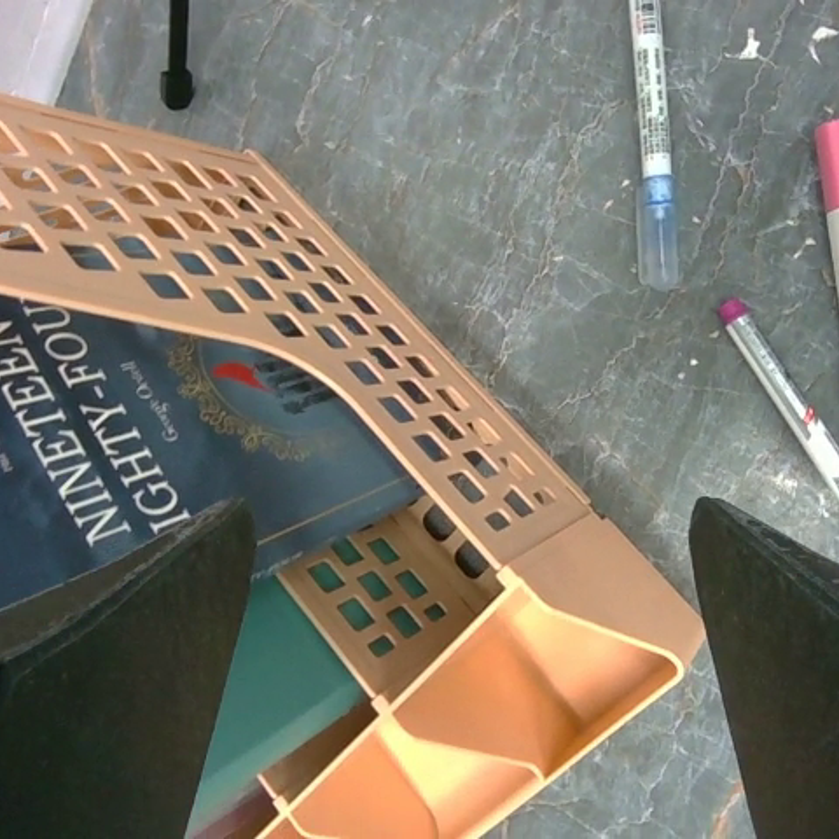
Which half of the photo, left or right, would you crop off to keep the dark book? right
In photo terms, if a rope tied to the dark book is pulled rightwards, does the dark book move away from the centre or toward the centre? toward the centre
